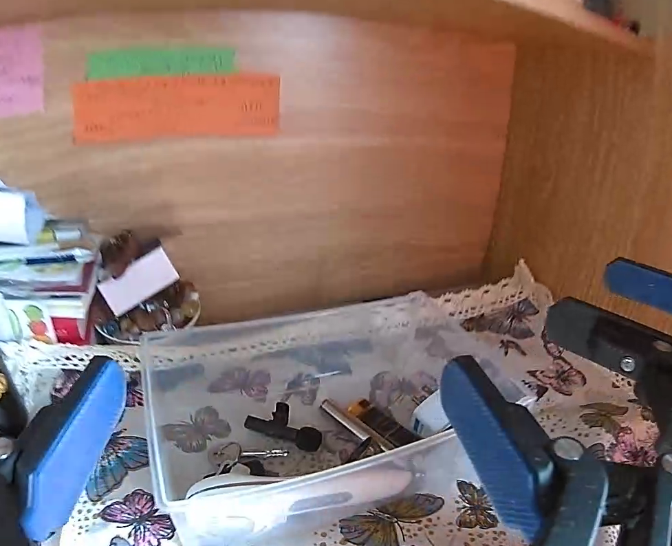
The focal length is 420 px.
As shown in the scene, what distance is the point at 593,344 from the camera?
0.126 metres

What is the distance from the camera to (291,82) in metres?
0.392

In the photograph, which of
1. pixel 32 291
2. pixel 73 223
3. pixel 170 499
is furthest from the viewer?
pixel 73 223

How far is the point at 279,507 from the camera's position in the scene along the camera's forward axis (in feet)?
0.757

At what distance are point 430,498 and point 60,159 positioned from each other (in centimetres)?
43.9

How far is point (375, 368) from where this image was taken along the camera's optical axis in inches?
16.11

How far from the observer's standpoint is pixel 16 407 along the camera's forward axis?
260mm

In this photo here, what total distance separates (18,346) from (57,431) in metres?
0.286

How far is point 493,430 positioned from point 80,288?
322mm

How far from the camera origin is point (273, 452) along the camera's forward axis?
297 millimetres

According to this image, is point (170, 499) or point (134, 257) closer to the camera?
point (170, 499)

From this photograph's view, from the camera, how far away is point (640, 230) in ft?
1.160

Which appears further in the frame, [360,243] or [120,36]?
[360,243]

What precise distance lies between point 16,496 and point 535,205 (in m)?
0.554

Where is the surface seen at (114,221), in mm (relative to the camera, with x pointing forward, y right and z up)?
(386, -224, 51)

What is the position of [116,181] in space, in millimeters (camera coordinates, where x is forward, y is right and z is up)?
(369, -215, 89)

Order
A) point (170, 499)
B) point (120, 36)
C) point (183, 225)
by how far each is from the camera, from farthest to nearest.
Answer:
point (183, 225) > point (120, 36) > point (170, 499)

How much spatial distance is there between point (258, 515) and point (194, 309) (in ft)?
0.721

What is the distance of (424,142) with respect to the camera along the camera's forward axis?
1.578 ft

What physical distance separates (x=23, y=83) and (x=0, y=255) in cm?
16.9

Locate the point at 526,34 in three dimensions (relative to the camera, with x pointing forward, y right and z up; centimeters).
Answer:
(34.4, 20.0, 23.2)

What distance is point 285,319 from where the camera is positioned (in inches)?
15.23

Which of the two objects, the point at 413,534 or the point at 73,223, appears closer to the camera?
the point at 413,534
